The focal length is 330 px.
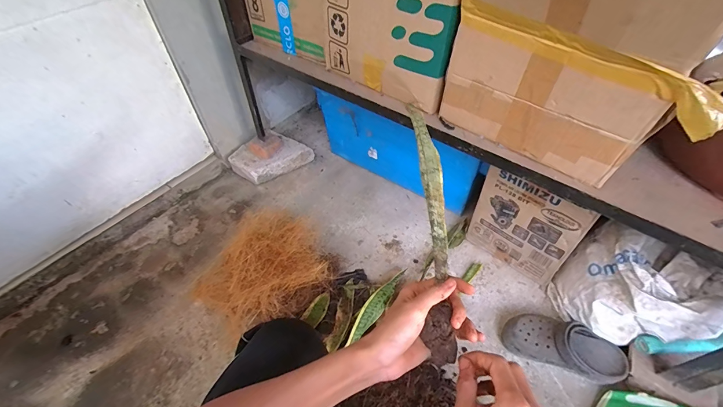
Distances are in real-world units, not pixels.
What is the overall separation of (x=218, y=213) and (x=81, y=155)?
0.398 meters

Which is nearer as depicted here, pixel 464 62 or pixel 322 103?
pixel 464 62

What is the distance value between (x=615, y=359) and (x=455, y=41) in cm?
71.8

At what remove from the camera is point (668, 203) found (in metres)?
0.522

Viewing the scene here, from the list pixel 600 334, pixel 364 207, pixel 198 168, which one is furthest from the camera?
pixel 198 168

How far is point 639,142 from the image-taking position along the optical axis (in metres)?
0.468

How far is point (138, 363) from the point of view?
0.788 m

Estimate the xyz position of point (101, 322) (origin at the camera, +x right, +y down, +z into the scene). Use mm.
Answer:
(-699, 318, 872)

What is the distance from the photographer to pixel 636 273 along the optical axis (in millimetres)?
642

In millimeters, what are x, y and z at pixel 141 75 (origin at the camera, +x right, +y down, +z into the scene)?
(-621, -361, 918)

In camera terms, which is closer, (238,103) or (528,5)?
(528,5)

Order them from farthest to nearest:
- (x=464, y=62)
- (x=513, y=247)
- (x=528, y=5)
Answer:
(x=513, y=247)
(x=464, y=62)
(x=528, y=5)

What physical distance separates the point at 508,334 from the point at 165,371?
79.9cm

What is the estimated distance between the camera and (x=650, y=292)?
0.624m

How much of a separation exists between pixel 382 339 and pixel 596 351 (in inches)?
24.59

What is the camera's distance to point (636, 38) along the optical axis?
37.5 cm

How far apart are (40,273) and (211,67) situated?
2.565 feet

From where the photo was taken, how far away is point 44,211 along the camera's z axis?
3.025 feet

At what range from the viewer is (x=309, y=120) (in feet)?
4.490

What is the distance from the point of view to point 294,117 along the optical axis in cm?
137.3

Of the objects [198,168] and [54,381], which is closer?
[54,381]

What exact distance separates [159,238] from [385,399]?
2.809 ft

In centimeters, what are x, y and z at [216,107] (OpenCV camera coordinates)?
(-48.9, -32.3, 109.5)
